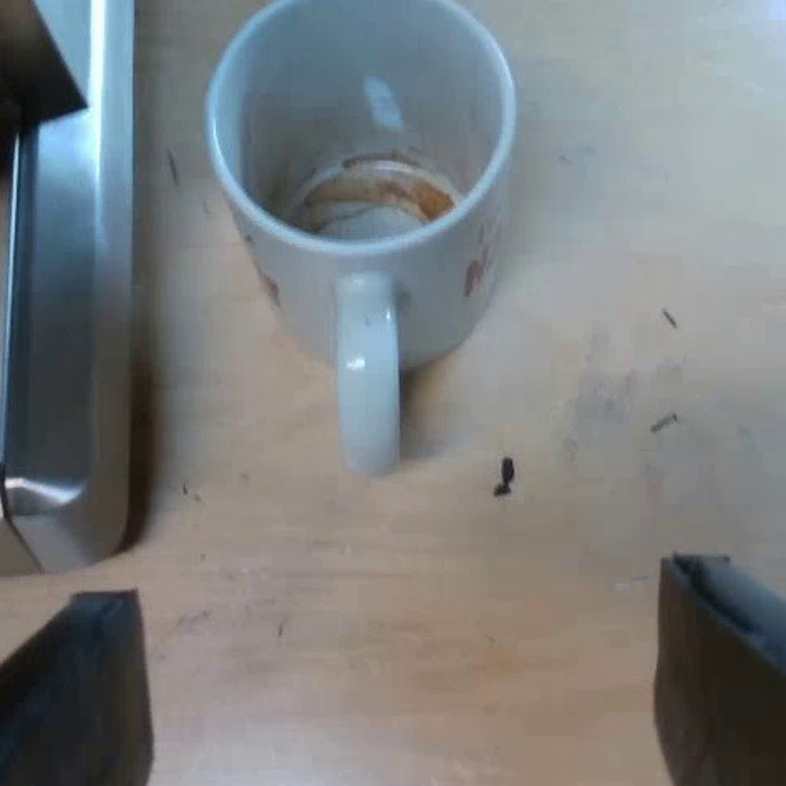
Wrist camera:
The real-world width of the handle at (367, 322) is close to 1.6 cm.
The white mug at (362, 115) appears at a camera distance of 32.6 cm.
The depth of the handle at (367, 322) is 26.1 cm.
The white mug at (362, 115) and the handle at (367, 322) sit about 9.8 cm from each other.
